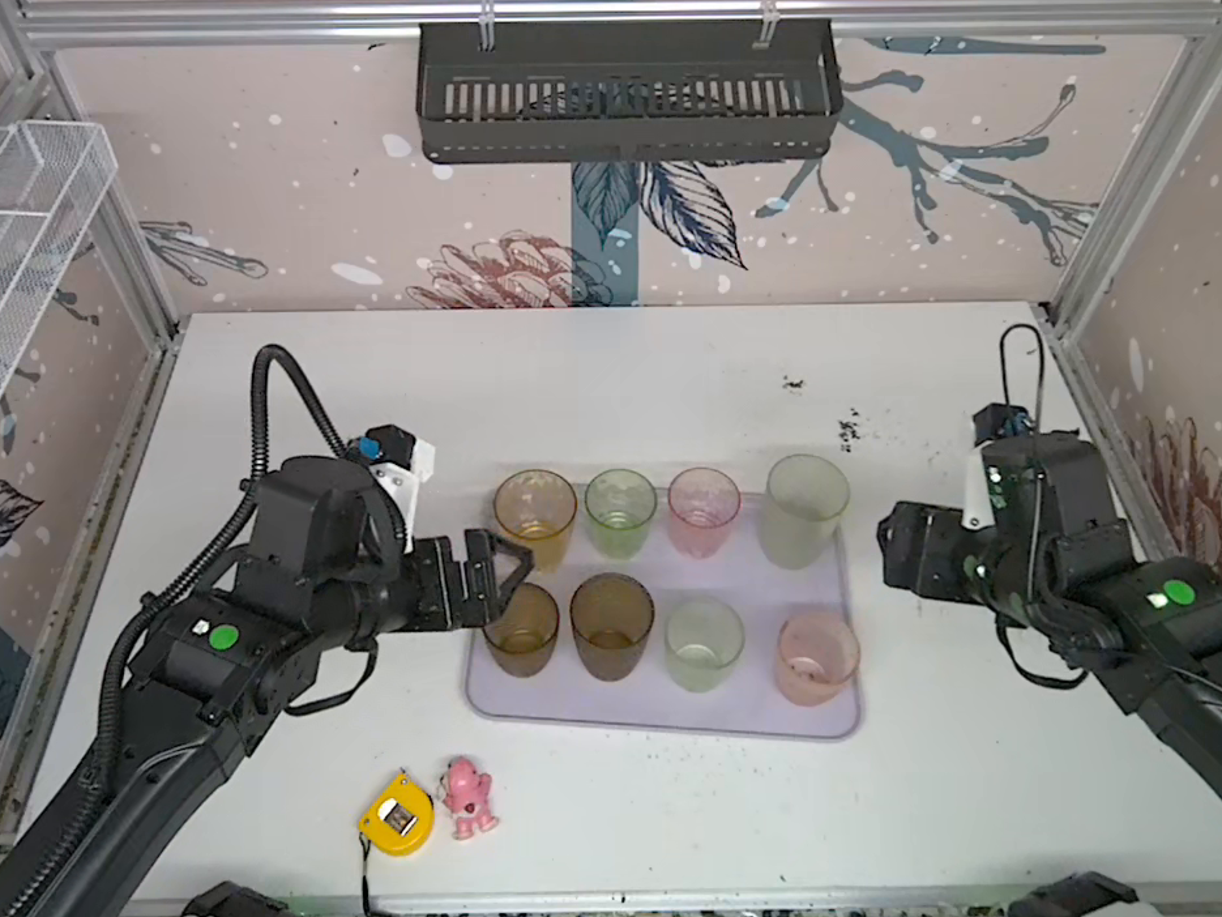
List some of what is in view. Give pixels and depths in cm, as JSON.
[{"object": "pale green frosted glass", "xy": [806, 495], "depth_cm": 93.1}, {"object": "pink clear glass", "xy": [705, 504], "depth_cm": 101.9}, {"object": "green clear glass", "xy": [620, 504], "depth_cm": 100.2}, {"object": "yellow tape measure", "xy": [397, 817], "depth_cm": 81.6}, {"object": "pink toy figure", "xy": [465, 788], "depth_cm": 83.0}]
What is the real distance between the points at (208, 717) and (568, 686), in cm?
47.3
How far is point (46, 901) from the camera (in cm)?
42.7
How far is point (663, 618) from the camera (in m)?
0.88
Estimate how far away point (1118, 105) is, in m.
1.05
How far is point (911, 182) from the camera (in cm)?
113.0
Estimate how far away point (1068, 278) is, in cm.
121.7
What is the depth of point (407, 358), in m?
1.23
